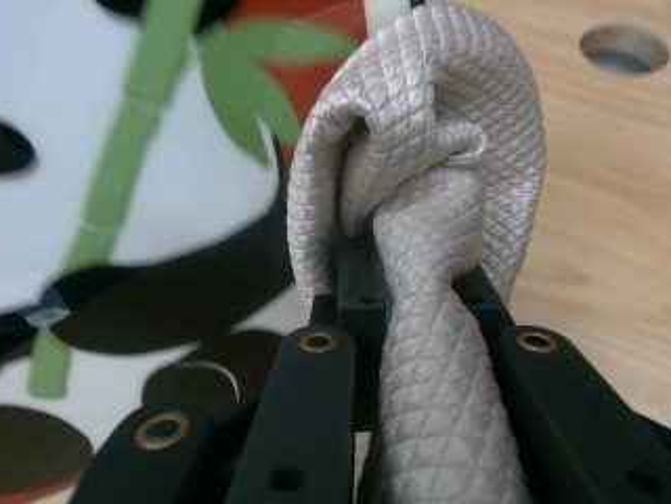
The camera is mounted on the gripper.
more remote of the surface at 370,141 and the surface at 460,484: surface at 370,141
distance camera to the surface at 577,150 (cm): 22
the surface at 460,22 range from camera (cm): 9
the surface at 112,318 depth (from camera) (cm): 11
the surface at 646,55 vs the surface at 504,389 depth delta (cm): 19
